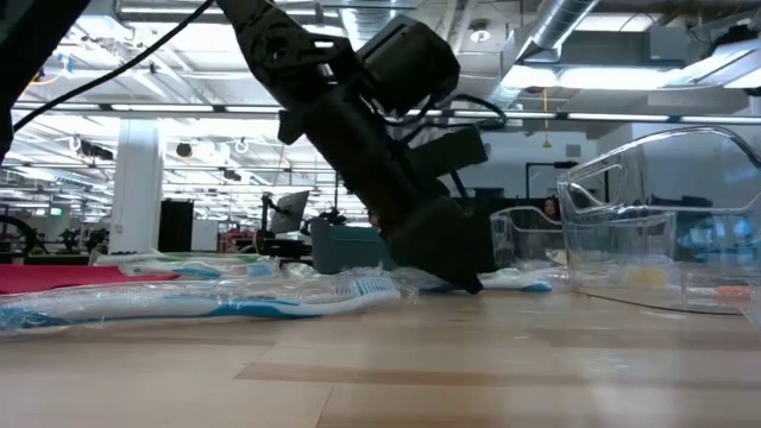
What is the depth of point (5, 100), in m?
0.383
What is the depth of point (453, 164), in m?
0.309
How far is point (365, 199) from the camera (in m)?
0.323
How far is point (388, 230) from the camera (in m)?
0.260
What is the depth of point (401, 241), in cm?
24.9
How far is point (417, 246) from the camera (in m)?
0.250
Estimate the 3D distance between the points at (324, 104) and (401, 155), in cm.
7.3
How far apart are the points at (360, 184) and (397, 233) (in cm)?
8.0
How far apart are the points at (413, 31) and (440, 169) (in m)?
0.110
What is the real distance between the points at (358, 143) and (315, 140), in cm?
3.8
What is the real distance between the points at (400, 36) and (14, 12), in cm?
35.8
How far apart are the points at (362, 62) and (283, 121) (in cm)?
7.9
